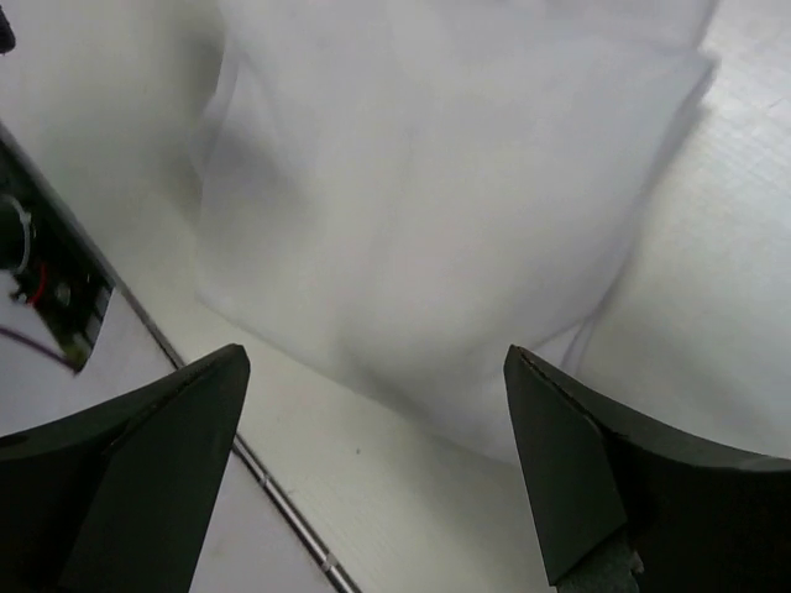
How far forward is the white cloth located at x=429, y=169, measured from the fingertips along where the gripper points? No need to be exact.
11 cm
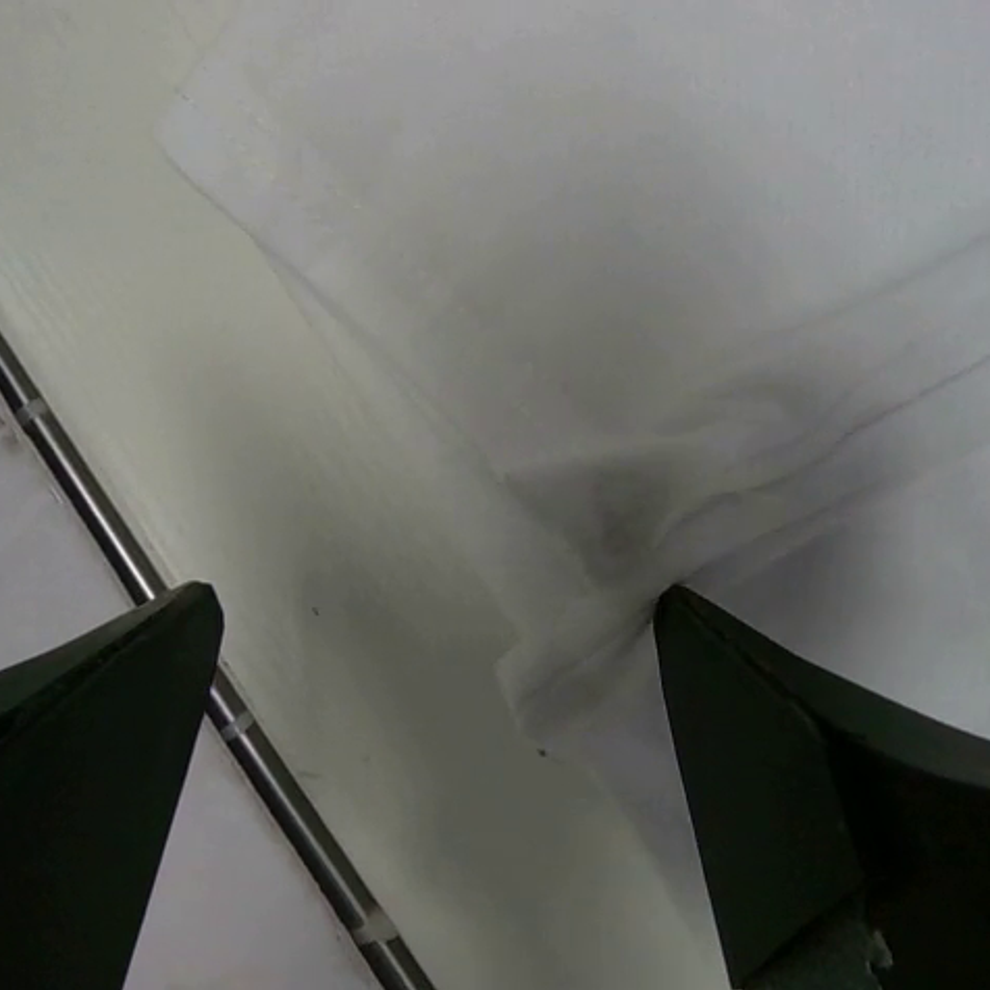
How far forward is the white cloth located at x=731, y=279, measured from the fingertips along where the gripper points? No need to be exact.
4 cm
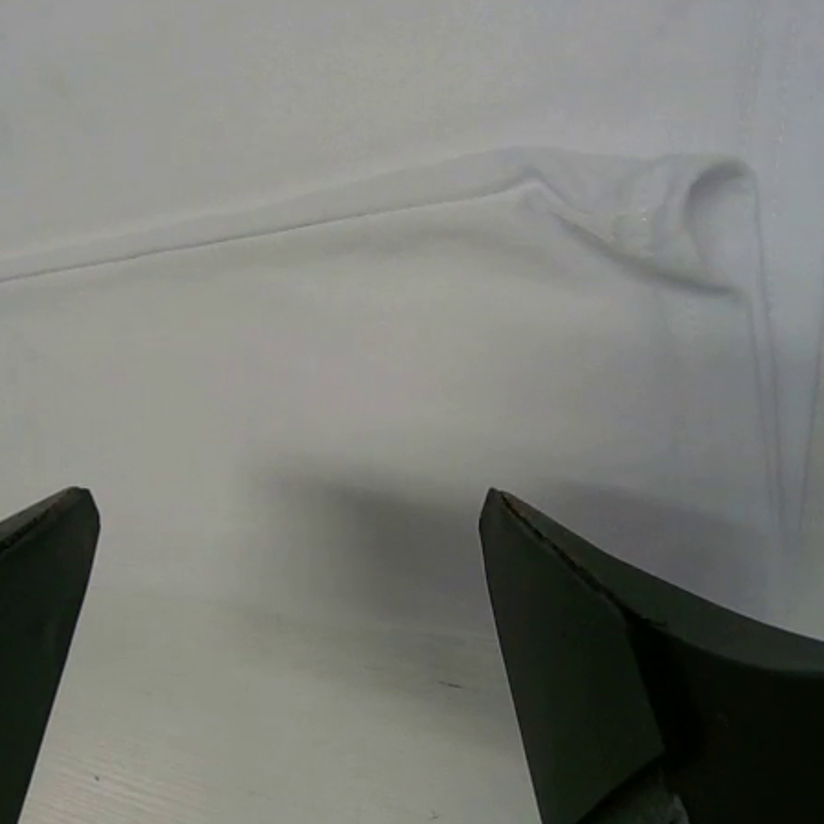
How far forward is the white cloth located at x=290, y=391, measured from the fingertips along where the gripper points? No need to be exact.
7 cm
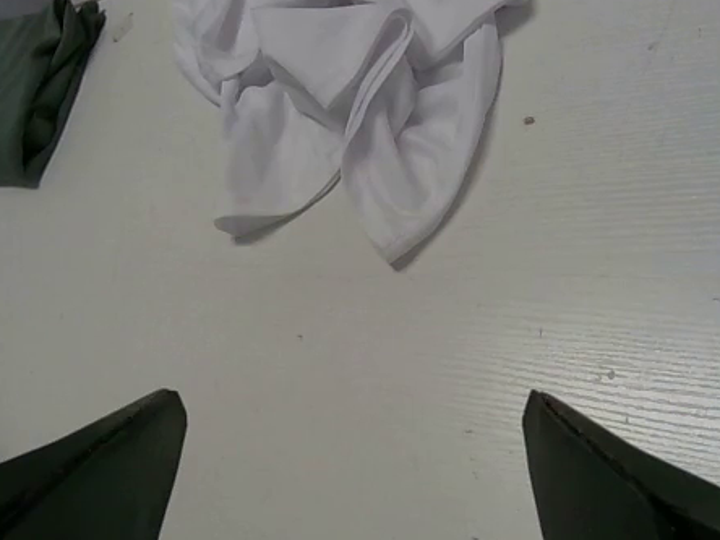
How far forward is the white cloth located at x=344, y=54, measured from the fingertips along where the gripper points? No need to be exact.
29 cm
